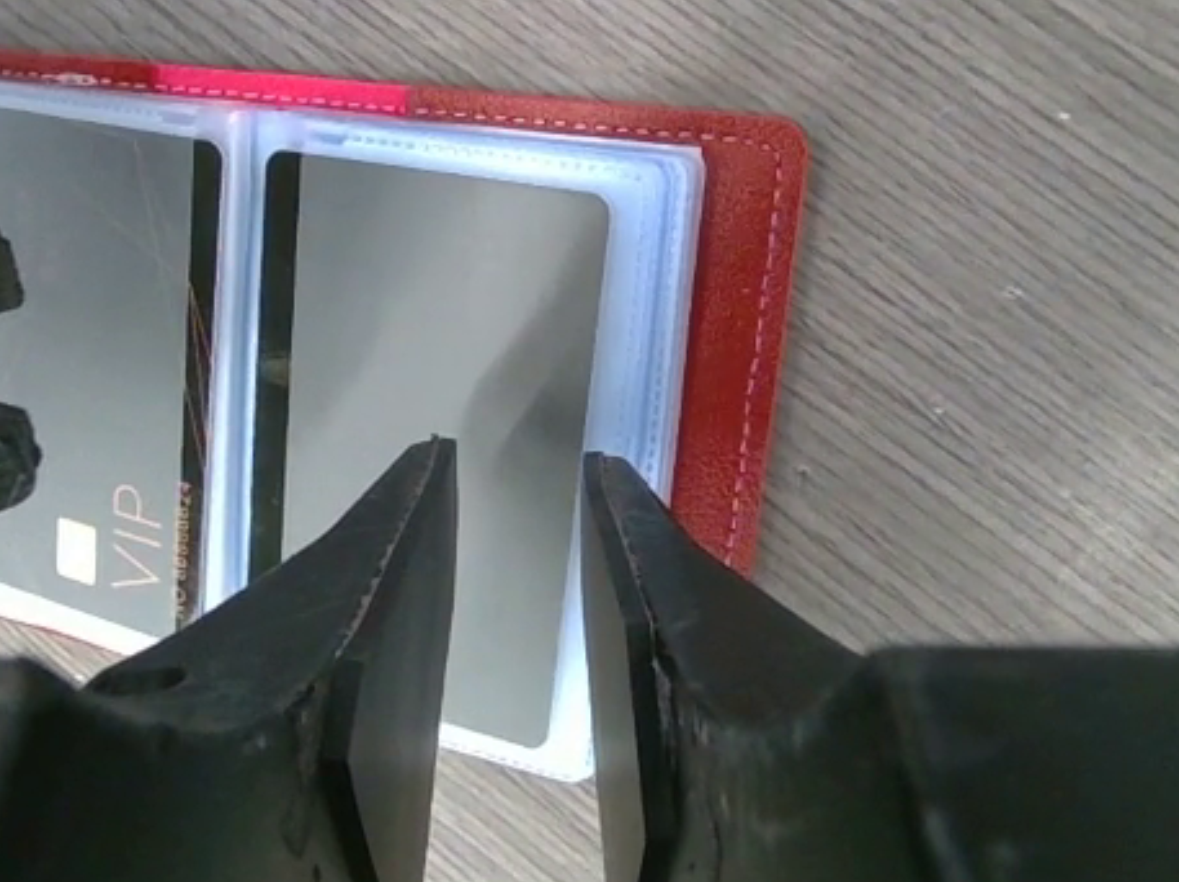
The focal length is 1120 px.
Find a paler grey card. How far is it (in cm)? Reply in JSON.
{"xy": [101, 194], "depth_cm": 17.9}
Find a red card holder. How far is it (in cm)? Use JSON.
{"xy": [746, 148], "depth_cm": 15.4}
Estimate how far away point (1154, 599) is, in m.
0.15
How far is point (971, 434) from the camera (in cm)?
15.4
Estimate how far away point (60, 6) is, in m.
0.18
